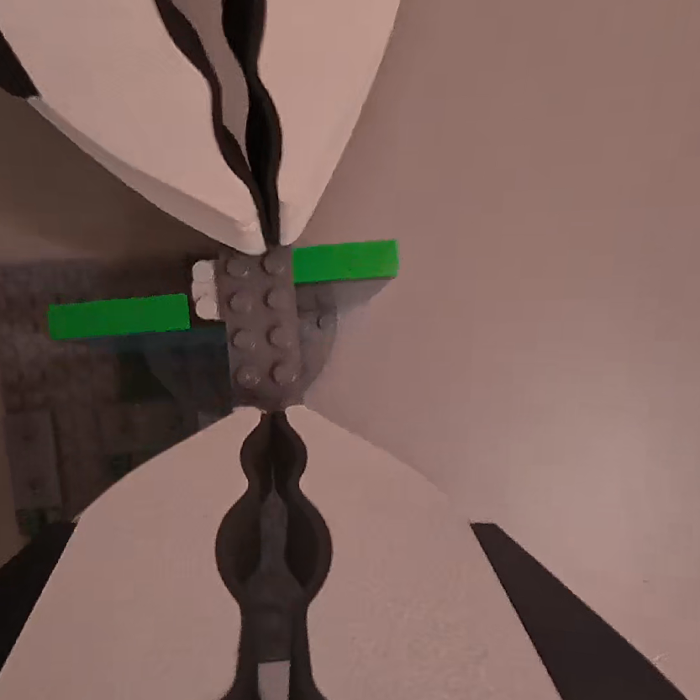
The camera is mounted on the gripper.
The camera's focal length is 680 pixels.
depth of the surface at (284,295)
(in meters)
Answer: 0.150m
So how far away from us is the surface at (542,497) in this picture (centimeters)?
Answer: 23.7cm
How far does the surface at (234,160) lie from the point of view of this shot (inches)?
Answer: 4.9in
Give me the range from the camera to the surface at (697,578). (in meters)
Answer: 0.242m
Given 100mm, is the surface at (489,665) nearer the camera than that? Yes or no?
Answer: yes
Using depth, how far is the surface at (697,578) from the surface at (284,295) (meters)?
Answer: 0.188m
